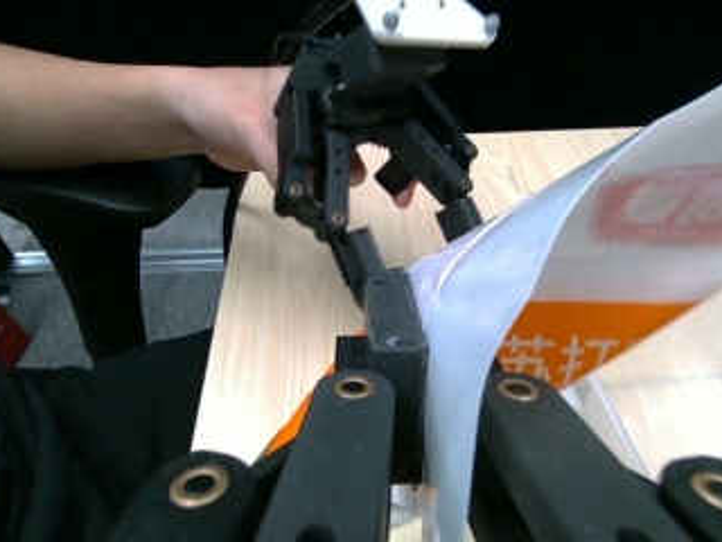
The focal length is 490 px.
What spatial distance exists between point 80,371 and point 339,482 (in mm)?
421

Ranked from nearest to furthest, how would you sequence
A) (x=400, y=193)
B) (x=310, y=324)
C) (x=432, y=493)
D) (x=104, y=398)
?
(x=432, y=493) < (x=400, y=193) < (x=310, y=324) < (x=104, y=398)

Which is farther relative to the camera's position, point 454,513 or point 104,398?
point 104,398

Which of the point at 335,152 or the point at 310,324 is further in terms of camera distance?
the point at 310,324

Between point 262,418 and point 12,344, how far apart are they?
1.131 m

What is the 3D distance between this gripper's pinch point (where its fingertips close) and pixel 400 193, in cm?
19.5

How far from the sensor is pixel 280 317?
341 mm

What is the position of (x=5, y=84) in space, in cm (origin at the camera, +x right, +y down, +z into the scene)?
(-24.6, -12.9, 33.5)

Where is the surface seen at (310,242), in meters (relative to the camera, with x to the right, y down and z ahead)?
(-0.041, -0.023, 0.397)

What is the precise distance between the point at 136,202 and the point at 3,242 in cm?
129.0

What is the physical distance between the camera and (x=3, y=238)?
4.731 ft

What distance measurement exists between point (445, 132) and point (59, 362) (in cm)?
120.3

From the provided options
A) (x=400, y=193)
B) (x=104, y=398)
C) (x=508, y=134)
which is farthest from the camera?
(x=508, y=134)

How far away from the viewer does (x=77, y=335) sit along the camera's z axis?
1.206 m

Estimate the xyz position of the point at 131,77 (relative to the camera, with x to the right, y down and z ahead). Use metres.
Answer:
(-0.149, -0.126, 0.317)

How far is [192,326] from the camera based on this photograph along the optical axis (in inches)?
47.07

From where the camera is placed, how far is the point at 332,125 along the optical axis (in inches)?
9.04

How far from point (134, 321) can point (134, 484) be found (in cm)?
22.2

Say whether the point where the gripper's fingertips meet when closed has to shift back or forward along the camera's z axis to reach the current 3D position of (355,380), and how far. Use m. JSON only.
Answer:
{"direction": "back", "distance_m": 0.040}

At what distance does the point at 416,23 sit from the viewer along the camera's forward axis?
199 mm

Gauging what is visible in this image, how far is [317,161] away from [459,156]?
79 millimetres

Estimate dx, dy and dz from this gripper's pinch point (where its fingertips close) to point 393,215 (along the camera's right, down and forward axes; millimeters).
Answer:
(20, -54, 312)

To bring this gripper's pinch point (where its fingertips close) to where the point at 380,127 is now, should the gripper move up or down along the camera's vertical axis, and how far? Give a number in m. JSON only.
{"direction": "up", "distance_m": 0.078}

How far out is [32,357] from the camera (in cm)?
115.7

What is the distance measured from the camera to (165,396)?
0.374 meters

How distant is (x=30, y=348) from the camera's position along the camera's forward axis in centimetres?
117.9

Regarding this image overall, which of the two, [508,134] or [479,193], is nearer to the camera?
[479,193]
